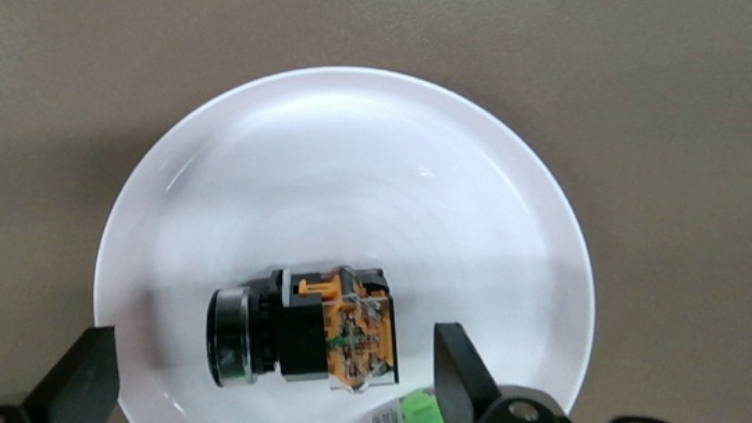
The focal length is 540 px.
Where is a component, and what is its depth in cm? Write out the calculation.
Position in the image: (321, 324)
Edges: (208, 335), (394, 327)
Size in pixels = √((394 - 208)² + (335 - 327)²) = 186 px
True size ≈ 6.5 cm
Depth = focal length × true size / size in pixels = 540 × 6.5 / 186 = 18.9 cm
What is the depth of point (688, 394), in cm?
21.5
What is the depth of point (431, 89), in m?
0.185
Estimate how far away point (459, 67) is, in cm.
20.3
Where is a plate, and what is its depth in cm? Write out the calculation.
Position in the image: (324, 167)
Edges: (94, 314), (570, 209)
Size in pixels = √((570 - 94)² + (314 - 209)²) = 487 px
True size ≈ 18.0 cm
Depth = focal length × true size / size in pixels = 540 × 18.0 / 487 = 20.0 cm
